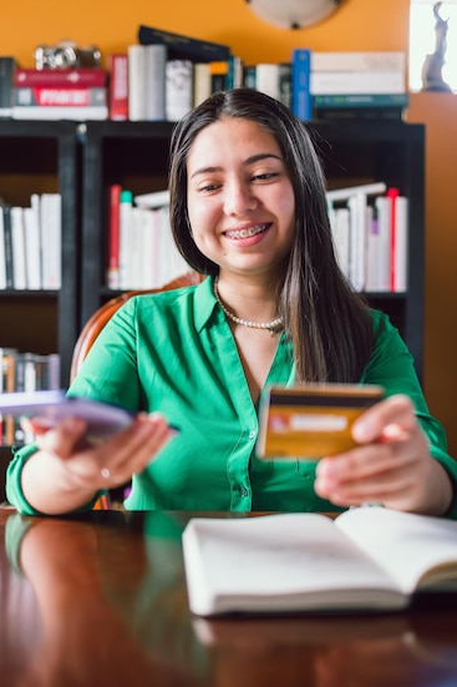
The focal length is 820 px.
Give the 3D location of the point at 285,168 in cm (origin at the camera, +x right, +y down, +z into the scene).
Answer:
(9, -28, 131)

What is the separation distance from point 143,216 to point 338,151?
0.61 meters

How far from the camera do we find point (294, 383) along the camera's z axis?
4.16 feet

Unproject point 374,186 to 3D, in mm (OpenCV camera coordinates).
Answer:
(429, -462, 2418)

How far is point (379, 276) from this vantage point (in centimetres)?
237

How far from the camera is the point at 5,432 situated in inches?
94.0

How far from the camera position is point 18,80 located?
241 centimetres

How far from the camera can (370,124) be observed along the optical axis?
2.35m

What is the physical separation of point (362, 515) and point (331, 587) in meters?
0.27

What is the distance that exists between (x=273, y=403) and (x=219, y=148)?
0.76 meters

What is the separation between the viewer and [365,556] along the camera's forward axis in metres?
0.71

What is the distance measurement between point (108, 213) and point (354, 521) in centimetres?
171

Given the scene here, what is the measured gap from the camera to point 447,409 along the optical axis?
272 centimetres

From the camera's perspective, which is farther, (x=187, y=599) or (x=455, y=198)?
(x=455, y=198)

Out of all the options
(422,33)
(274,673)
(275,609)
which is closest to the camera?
(274,673)

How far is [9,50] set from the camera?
8.84 ft

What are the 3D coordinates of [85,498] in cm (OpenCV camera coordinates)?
(-17, 18, 96)

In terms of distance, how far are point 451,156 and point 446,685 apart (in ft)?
8.04

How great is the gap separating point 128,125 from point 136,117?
7 cm

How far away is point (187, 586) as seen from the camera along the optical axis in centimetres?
69

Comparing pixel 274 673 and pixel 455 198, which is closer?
pixel 274 673

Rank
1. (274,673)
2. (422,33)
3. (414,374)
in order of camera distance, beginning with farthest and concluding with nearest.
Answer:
(422,33)
(414,374)
(274,673)

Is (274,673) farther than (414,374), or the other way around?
(414,374)
